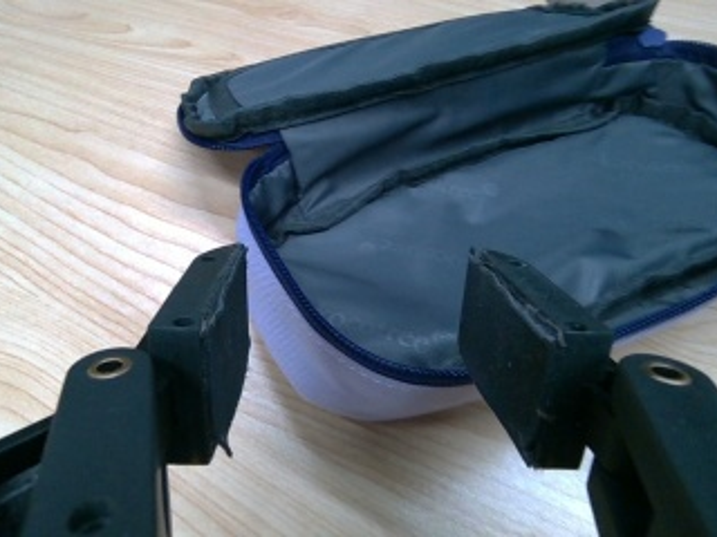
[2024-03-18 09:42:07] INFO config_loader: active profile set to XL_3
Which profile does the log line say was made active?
The active profile was set to XL_3.
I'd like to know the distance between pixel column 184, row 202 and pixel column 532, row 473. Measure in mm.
173 mm
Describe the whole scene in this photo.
An unzipped fabric case with a pale lavender outside and a dark grey lining sits on a light wood-grain surface. Its lid is folded back, and the inside that can be seen looks empty. Two black gripper fingers reach in from the lower left and lower right.
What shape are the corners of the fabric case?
The corners of the case are rounded.
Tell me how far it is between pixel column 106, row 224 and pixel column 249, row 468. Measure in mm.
126 mm
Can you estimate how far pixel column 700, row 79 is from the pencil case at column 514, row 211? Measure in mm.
117 mm
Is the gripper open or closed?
It is open.
